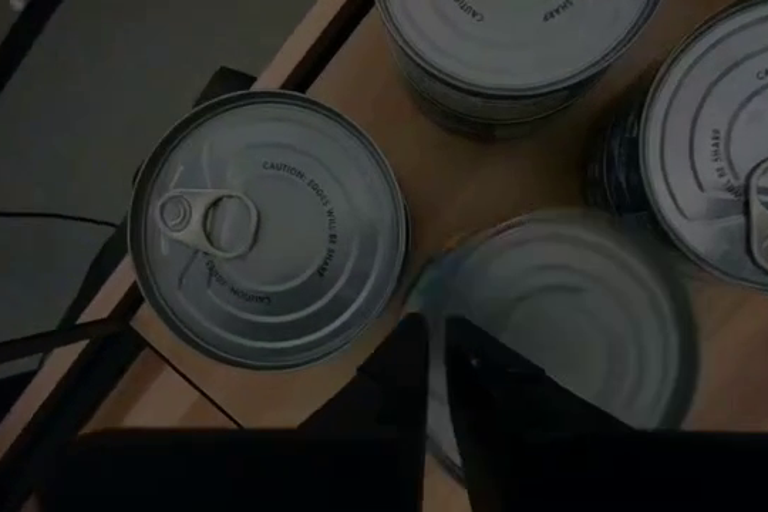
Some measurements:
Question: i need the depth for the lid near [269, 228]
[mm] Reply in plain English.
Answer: Looking through the camera, the lid near [269, 228] is about 142 millimeters away.

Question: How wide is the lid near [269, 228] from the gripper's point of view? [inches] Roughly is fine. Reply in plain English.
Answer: A gripper closing on the lid near [269, 228] needs an opening of about 3 inches.

